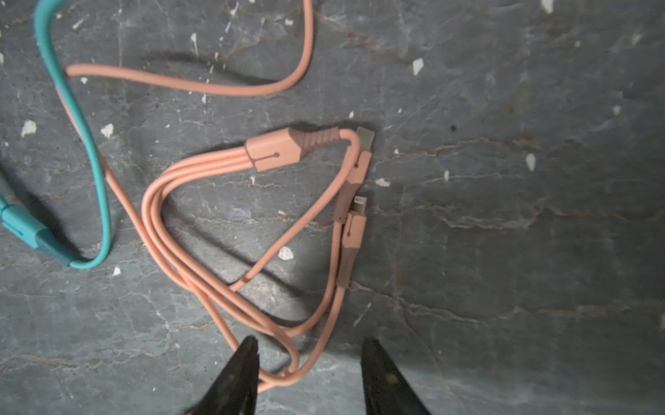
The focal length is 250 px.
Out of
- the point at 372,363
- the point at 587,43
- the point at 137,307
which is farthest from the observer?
the point at 137,307

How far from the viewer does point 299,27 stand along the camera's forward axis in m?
0.110

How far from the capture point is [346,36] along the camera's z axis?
11.0 centimetres

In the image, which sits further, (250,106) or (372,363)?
(250,106)

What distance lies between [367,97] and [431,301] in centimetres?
9.2

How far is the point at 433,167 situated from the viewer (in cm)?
11.3

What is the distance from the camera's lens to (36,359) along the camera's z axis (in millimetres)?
139

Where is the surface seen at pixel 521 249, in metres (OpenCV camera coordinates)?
(0.081, 0.017, 0.114)

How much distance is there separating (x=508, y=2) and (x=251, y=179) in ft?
0.421

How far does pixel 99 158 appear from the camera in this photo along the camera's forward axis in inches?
4.12

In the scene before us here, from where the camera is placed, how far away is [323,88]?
0.368 ft

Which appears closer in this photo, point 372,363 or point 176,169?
point 372,363

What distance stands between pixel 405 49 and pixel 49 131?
0.190m

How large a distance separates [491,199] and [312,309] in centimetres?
9.4

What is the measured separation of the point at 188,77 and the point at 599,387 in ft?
0.748

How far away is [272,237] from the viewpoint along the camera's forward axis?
0.396 feet

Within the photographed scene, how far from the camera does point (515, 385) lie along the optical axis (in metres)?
0.120

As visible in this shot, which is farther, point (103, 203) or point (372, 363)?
point (103, 203)

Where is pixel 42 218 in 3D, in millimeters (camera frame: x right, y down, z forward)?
(-169, 6, 130)

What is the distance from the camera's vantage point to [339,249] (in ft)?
0.384

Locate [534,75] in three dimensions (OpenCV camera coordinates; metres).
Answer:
(0.081, -0.050, 0.107)

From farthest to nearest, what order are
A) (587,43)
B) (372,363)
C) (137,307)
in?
(137,307)
(587,43)
(372,363)

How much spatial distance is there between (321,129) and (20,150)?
0.173 meters
